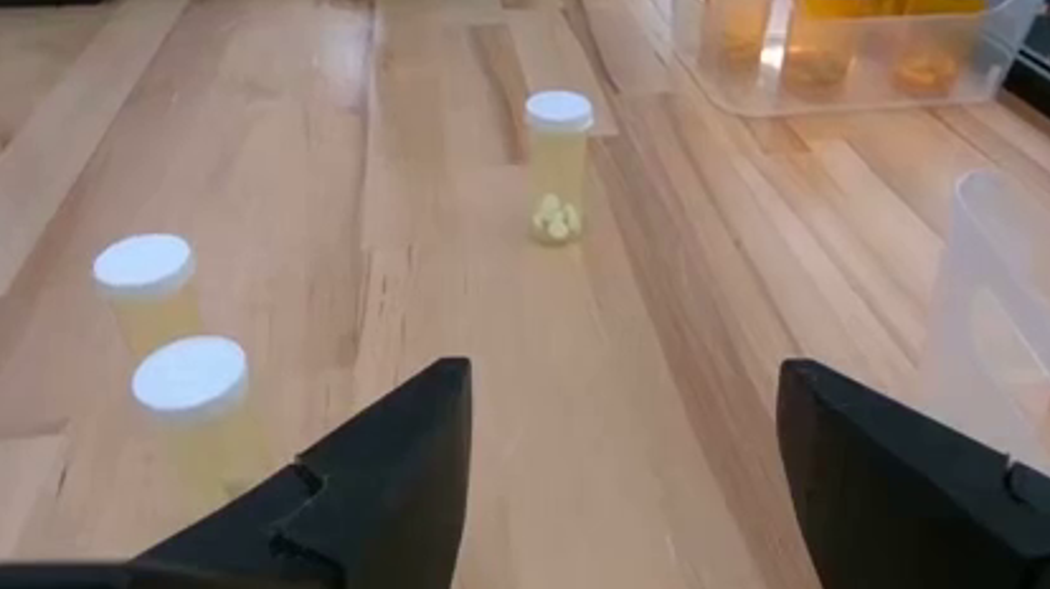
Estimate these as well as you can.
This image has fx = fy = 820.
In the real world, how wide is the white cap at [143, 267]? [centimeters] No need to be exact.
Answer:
3 cm
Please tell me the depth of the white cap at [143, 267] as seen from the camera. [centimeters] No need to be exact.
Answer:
24 cm
